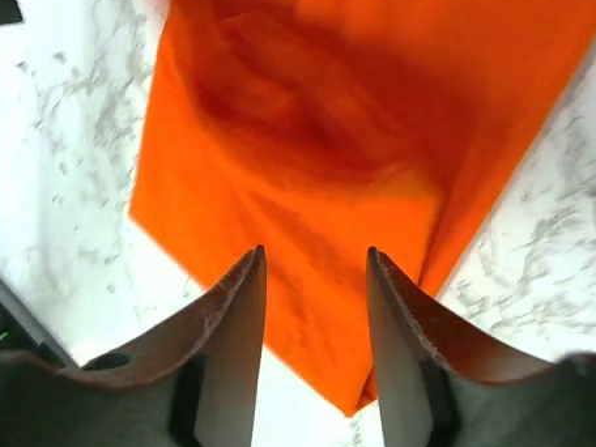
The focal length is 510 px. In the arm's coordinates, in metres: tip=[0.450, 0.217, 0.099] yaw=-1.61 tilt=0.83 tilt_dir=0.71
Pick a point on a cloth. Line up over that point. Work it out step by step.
Cloth: pixel (374, 37)
Spot straight below the gripper: (411, 207)
Gap right in the image ~ -0.024 m
Gap up in the image ~ 0.063 m
Image right, in the arm's axes = (cos(yaw), sin(yaw)) = (cos(-1.61), sin(-1.61)) = (-0.039, -0.999)
Image up, in the arm's axes = (-sin(yaw), cos(yaw)) = (0.999, -0.039)
Move = gap right * image right + gap up * image up = -0.024 * (-0.039, -0.999) + 0.063 * (0.999, -0.039) = (0.064, 0.022) m
New position = tip + move = (0.450, 0.217) + (0.064, 0.022) = (0.514, 0.239) m
Length of the move = sqrt(0.064**2 + 0.022**2) = 0.068 m
Lined up before the move (within 0.02 m)? 0.068 >= 0.02, so no
